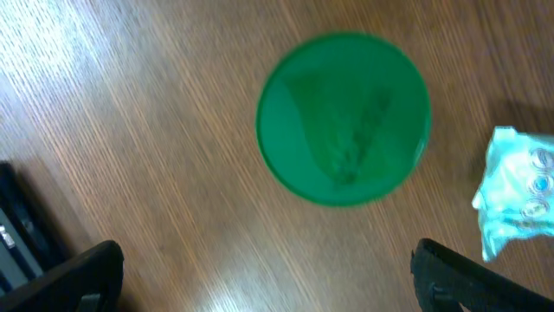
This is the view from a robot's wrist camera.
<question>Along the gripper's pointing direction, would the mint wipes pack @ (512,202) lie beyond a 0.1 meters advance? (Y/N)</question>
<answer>N</answer>
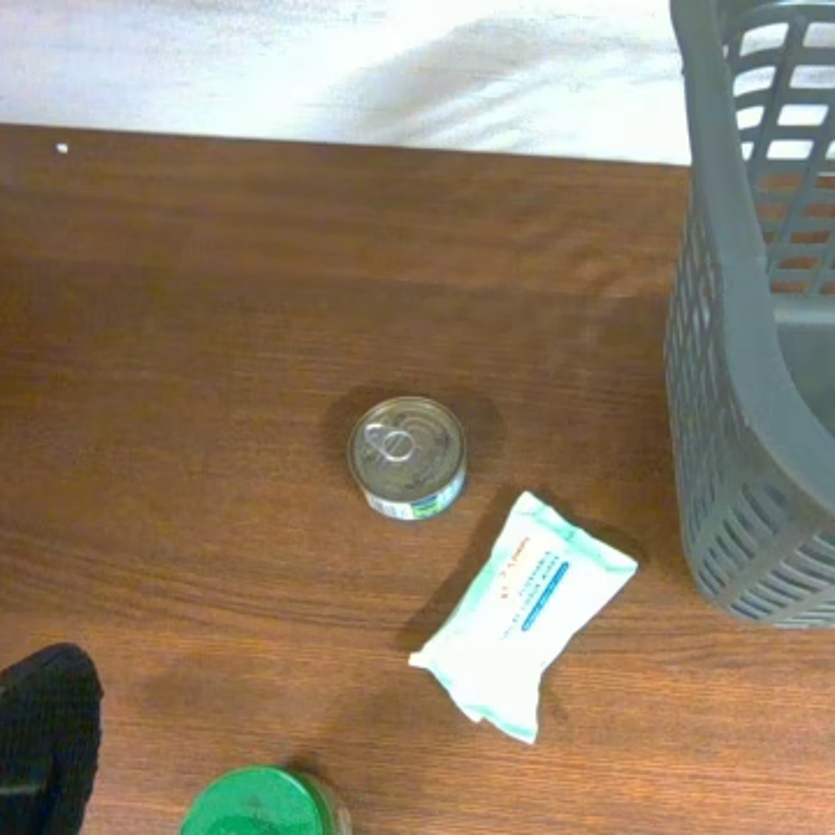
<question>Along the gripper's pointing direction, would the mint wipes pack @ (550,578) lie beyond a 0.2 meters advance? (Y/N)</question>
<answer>Y</answer>
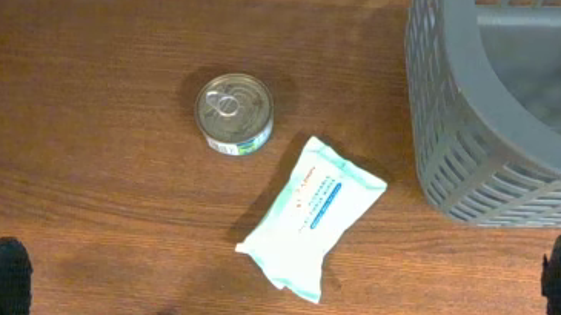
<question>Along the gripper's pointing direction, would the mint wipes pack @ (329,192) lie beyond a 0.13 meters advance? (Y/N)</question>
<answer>Y</answer>
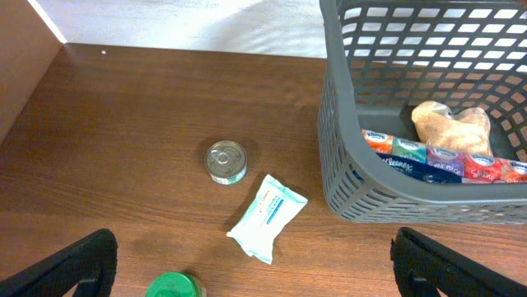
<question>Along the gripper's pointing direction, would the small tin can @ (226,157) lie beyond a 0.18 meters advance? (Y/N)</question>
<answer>Y</answer>
